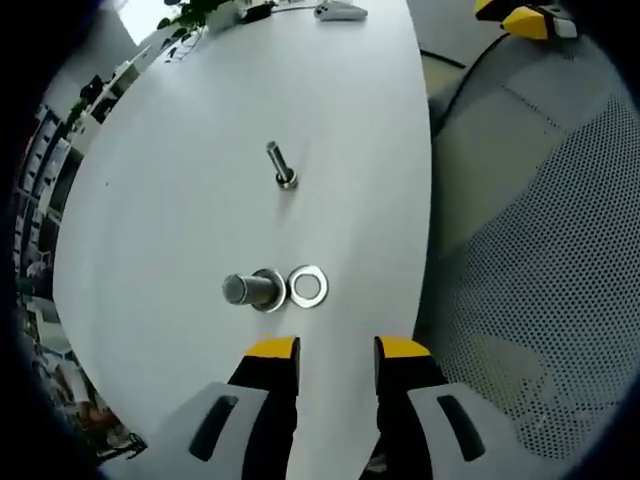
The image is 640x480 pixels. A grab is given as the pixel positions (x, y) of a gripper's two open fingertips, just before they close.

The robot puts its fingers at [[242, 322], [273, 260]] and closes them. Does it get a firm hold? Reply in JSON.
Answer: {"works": true}

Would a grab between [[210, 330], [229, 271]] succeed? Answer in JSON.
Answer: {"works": false, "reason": "slips"}

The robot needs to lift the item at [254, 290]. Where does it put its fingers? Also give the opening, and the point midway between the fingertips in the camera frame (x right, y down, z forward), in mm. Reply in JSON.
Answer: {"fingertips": [[254, 256], [255, 324]], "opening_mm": 49, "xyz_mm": [-56, 33, 142]}

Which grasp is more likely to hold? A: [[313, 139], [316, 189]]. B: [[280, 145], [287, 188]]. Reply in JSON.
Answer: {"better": "B", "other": "misses"}

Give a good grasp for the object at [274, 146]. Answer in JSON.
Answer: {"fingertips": [[268, 171], [292, 161]]}

